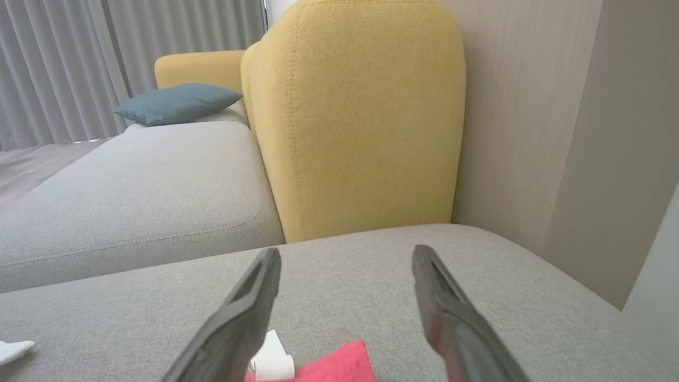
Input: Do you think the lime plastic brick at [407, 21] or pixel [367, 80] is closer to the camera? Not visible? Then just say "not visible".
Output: not visible
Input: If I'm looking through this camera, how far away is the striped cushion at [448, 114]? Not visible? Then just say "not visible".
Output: not visible
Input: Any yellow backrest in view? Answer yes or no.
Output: Yes.
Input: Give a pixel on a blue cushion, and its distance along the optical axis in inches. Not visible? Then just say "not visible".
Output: [179, 101], 61.3 inches
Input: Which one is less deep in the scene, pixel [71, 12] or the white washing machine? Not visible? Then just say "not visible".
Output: not visible
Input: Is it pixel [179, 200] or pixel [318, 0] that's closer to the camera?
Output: Pixel [318, 0].
